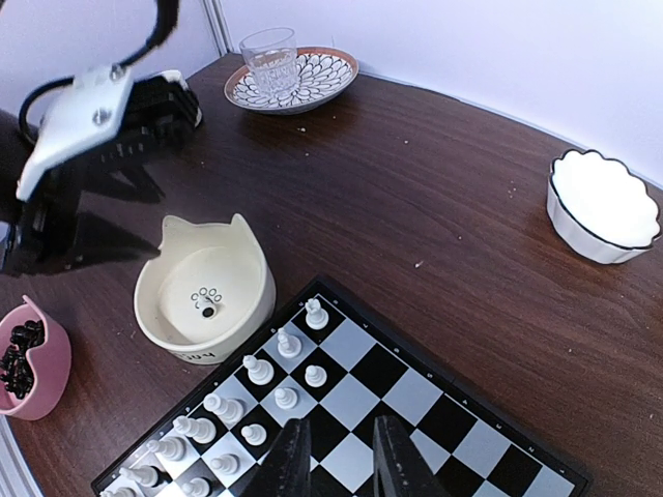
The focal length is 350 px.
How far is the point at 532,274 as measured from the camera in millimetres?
293

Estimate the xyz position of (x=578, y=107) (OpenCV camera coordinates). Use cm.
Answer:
(33.0, -18.9, 37.6)

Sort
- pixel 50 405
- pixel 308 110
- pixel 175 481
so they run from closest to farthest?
pixel 175 481, pixel 50 405, pixel 308 110

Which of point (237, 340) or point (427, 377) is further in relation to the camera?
point (237, 340)

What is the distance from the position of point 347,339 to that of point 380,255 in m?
0.093

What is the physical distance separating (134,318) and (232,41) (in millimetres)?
656

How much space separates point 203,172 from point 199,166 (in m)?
0.018

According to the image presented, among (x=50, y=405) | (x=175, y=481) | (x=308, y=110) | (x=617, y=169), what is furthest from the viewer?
(x=308, y=110)

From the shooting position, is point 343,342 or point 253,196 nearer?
point 343,342

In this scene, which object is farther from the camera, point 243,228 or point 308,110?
point 308,110

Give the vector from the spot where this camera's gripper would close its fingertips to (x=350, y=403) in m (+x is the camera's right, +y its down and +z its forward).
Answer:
(0.008, 0.057, 0.140)

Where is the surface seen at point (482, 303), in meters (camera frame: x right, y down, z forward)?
(0.125, 0.050, 0.283)

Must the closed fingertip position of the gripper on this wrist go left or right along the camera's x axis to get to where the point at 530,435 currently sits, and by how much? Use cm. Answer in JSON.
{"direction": "right", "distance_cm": 13.7}

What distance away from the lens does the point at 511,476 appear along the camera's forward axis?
18.5cm

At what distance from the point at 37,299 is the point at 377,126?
19.82 inches

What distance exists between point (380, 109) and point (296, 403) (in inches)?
15.50

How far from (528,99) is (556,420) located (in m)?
0.413

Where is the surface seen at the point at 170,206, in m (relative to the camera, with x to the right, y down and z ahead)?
(-0.203, -0.048, 0.396)

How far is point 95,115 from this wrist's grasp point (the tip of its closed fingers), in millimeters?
146

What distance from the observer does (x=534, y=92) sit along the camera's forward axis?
0.407 meters

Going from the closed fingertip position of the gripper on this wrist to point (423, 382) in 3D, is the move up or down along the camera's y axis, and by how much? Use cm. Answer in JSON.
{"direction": "down", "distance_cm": 4.4}

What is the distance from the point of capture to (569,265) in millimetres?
293

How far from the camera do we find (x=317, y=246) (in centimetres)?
33.7

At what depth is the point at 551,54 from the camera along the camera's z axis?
1.153 feet

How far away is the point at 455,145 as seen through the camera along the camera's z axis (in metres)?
0.407

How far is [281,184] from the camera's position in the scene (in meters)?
0.394

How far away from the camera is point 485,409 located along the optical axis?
0.713 feet
